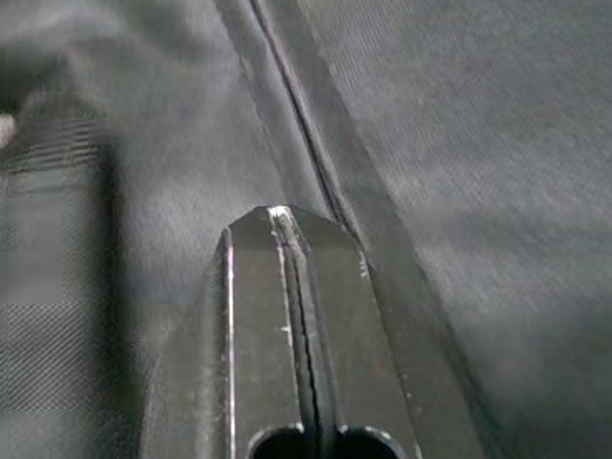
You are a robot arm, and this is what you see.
| camera depth of point (546, 290) (metres) | 0.092 |
| deeper of point (586, 173) and point (49, 15) | point (49, 15) |
| distance between point (49, 15) and point (110, 305) (metres) | 0.085 |
| point (534, 295) camera distance (metres) | 0.092 |
| real distance point (534, 295) to point (586, 173) (metres) | 0.019 |
